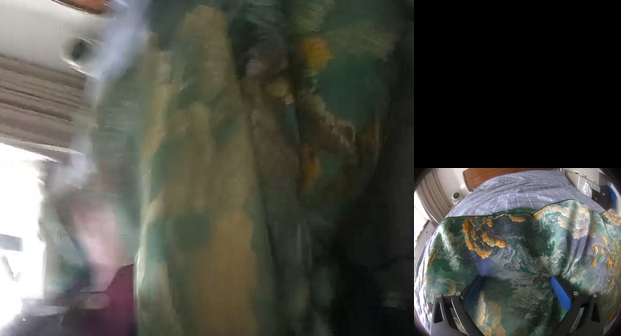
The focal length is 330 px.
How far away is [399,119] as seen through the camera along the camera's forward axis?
0.12 m

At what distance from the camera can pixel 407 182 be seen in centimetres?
10.6

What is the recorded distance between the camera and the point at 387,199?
0.11m

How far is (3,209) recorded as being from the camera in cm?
278.9

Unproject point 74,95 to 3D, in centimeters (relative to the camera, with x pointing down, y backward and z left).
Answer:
(-54.7, -238.4, 104.1)

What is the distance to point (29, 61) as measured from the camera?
7.446 feet

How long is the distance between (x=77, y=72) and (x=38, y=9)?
673 mm

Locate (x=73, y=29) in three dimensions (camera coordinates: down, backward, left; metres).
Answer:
(-0.959, -2.061, 0.970)

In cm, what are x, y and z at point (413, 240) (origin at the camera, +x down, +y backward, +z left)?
(2.7, -10.0, -7.3)

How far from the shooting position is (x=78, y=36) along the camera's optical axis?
2119 millimetres

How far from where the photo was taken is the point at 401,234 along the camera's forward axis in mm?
105

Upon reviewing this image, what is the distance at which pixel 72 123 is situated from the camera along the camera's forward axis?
231.1 cm

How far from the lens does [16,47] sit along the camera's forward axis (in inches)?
84.55

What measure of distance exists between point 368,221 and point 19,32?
2613 mm

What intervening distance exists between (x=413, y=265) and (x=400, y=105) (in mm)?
64
